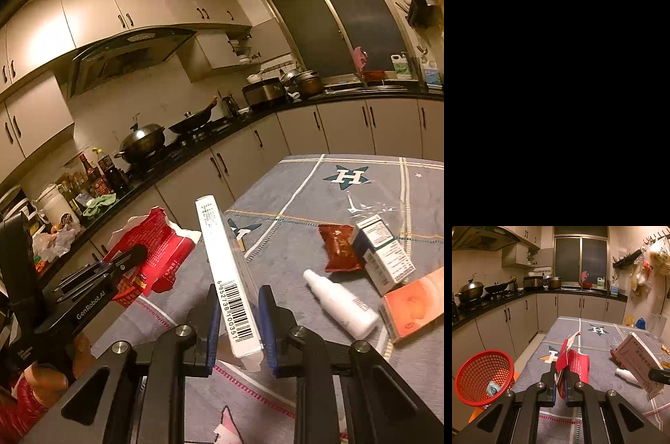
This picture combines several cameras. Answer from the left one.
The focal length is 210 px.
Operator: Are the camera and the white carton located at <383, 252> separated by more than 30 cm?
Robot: nope
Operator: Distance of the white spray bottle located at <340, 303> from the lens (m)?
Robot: roughly 0.160 m
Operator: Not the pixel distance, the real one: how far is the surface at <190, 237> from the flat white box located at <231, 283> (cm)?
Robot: roughly 12.4 cm
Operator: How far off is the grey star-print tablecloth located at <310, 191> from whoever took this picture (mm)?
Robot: roughly 378 mm
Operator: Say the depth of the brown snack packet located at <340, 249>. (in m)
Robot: roughly 0.205 m
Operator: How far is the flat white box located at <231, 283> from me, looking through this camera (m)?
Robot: roughly 0.110 m
